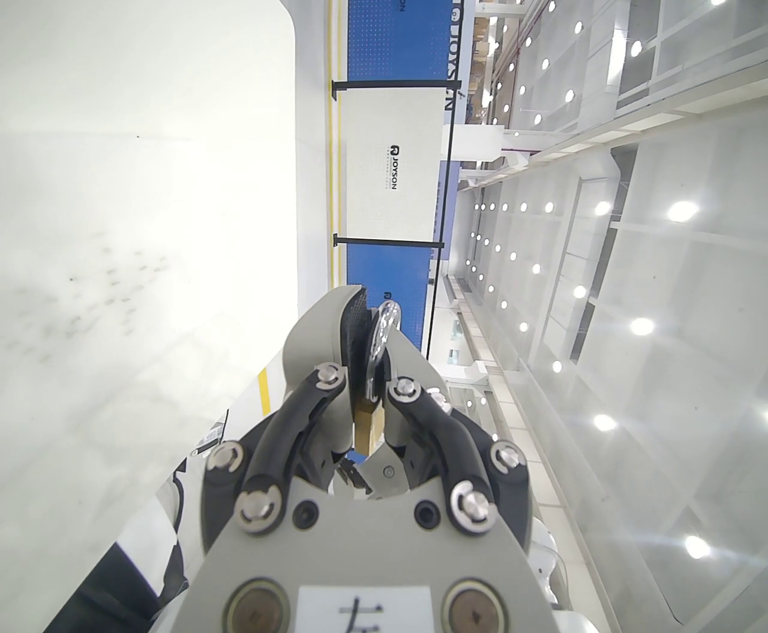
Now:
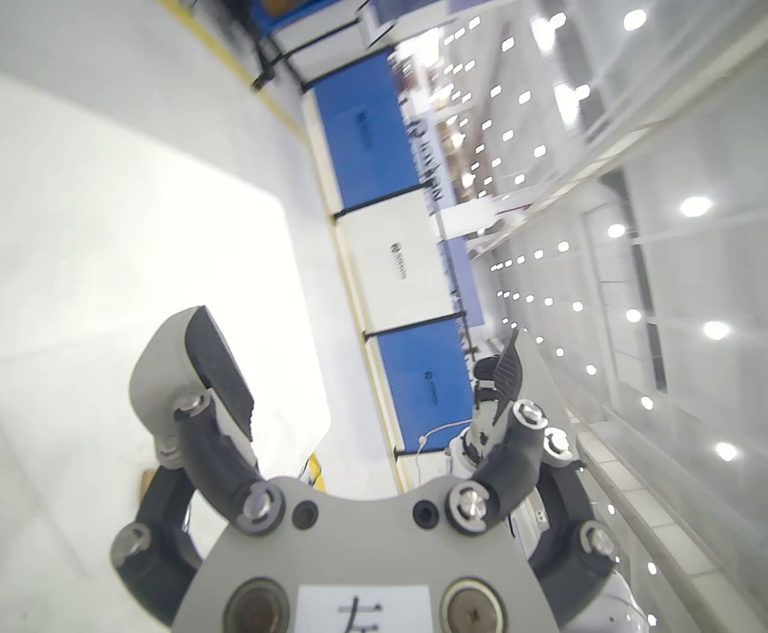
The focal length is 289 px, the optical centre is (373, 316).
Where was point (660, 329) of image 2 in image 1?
[595, 311]
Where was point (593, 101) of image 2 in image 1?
[640, 63]
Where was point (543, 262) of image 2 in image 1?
[524, 216]
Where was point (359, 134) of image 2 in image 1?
out of view
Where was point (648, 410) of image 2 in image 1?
[555, 373]
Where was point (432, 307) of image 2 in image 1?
[411, 229]
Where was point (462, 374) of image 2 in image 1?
[418, 303]
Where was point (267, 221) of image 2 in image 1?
[275, 46]
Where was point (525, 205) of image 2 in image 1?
[532, 150]
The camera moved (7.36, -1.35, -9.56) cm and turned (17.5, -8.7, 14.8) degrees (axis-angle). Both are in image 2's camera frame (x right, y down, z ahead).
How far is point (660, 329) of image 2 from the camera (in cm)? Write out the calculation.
In image 1: (595, 311)
Lens distortion: too large to triangulate
Depth by eye ~ 560.1 cm
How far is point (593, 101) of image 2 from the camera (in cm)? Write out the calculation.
In image 1: (640, 63)
Lens distortion: too large to triangulate
Depth by eye ~ 486.0 cm
